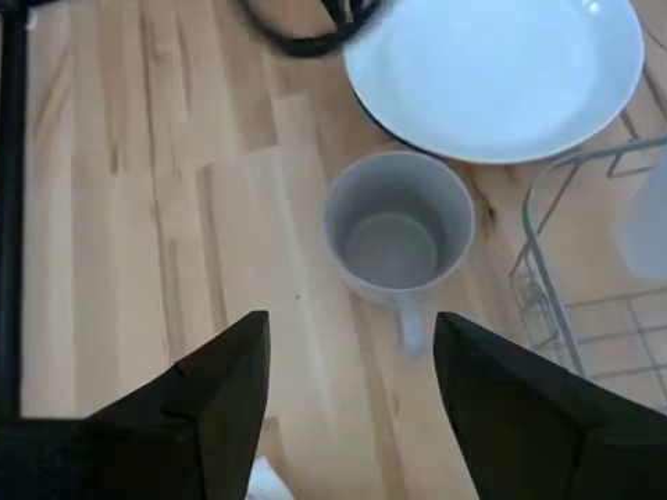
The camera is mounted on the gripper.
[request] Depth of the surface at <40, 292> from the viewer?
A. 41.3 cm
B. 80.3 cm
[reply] A.
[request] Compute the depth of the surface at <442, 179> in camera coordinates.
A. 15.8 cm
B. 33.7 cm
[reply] B.
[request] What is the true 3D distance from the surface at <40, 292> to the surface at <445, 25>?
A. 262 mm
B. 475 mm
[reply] B.
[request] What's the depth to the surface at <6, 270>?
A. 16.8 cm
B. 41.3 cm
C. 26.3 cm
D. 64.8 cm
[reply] B.
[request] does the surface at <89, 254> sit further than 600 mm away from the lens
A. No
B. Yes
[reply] A.
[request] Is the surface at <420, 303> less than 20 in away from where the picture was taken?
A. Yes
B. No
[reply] A.
